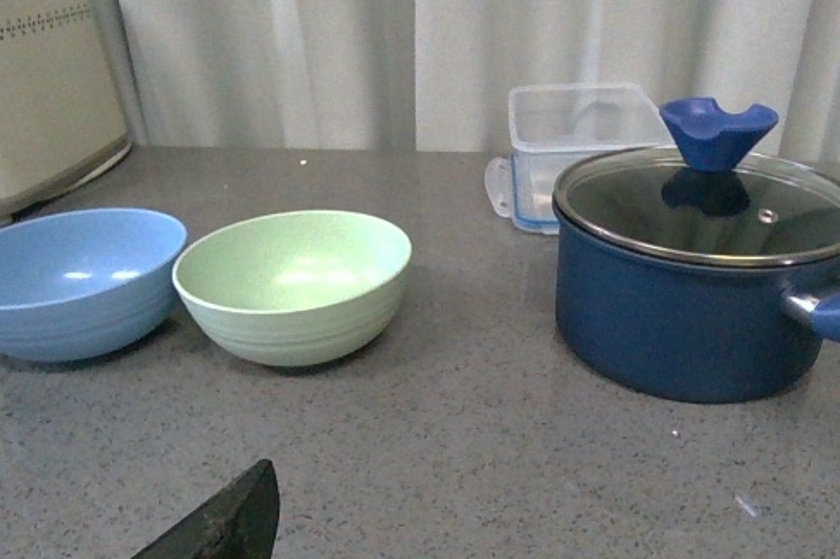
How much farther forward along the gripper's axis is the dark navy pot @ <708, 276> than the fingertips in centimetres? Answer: Around 21.1 cm to go.
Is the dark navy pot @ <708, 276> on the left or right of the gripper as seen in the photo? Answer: The answer is right.
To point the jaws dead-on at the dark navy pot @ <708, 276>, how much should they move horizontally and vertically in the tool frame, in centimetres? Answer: It's 9.1 cm right and 7.0 cm down in the gripper's frame.
